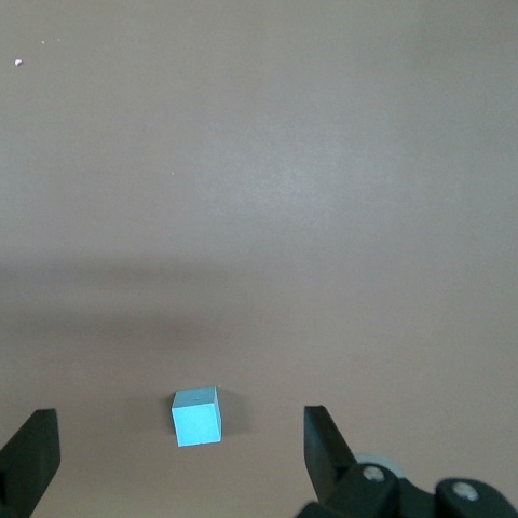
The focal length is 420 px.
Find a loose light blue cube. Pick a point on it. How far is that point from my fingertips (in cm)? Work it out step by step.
Where the fingertips would meet: at (182, 412), depth ≈ 16.4 cm
Loose light blue cube: at (198, 417), depth ≈ 58.2 cm
Ahead = object depth − fingertip depth = 58.2 − 16.4 = 41.8 cm
Right of the fingertips ≈ -0.6 cm
Down from the fingertips ≈ 15.9 cm
Straight-line distance = √(ahead² + right² + down²) = √(41.8² + (-0.6)² + 15.9²) = 44.7 cm
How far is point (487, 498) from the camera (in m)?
0.09
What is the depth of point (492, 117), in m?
0.57
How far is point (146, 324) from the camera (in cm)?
62.8
